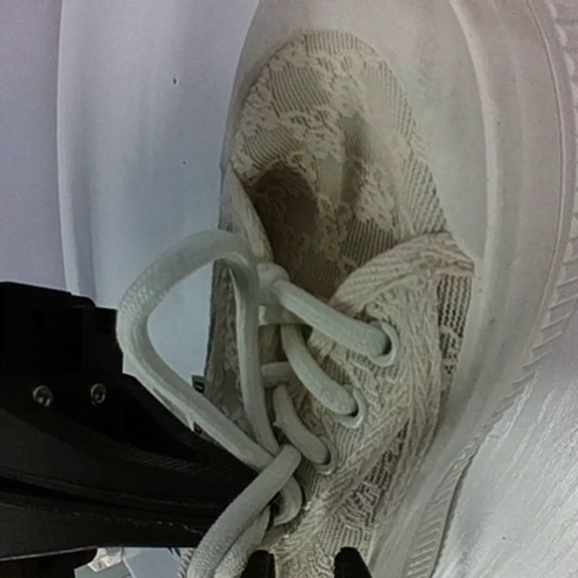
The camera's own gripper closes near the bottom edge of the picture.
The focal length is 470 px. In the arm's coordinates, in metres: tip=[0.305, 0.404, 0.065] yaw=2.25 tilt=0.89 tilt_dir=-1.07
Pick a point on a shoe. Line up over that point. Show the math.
Shoe: pixel (417, 157)
Going straight down, the gripper lands at: (346, 544)
Offset right in the picture ≈ 0.008 m
Offset up in the picture ≈ 0.081 m
Picture right, in the arm's axes = (cos(yaw), sin(yaw)) = (cos(2.25), sin(2.25)) = (-0.628, 0.778)
Picture up, in the arm's axes = (-sin(yaw), cos(yaw)) = (-0.778, -0.628)
Move = offset right × picture right + offset up × picture up = 0.008 × (-0.628, 0.778) + 0.081 × (-0.778, -0.628) = (-0.068, -0.045) m
New position = tip + move = (0.305, 0.404) + (-0.068, -0.045) = (0.237, 0.359) m
Distance to move = √((-0.068)² + (-0.045)²) = 0.082 m
Lined up before moving (within 0.02 m)? 0.082 ≥ 0.02, so no
